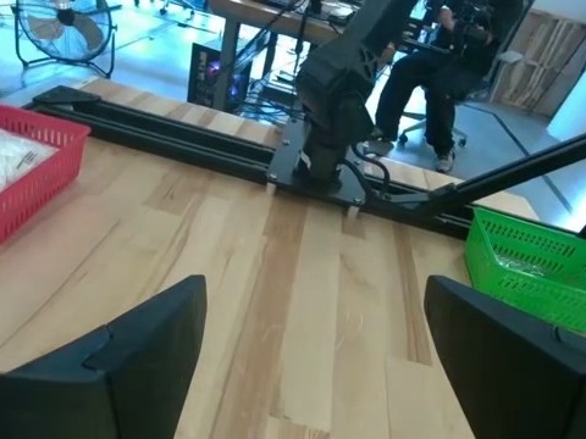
Question: Does the camera see the point at column 93, row 293 at a greater distance than the point at column 101, row 139?
Answer: No

Question: How far does the camera sit from the point at column 558, row 211? No need to be exact. Say it as you would aloud.
Answer: Nine feet

Question: Next: depth of the point at column 117, row 74 minus depth of the point at column 111, row 139. No need to be exact. Say it as you would aloud.
Answer: Seven feet

Question: Estimate the distance between the camera and the point at column 547, row 66. No need to be exact. Say it as you would aloud.
Answer: Fourteen feet

Question: Estimate how far from the lens the point at column 479, row 127 is. No need to be exact. Say it as you would aloud.
Answer: Twelve feet

Question: How far do you reckon the point at column 547, row 66 is from the point at column 117, row 74? No need to be exact. Say it as you would aloud.
Answer: Fourteen feet

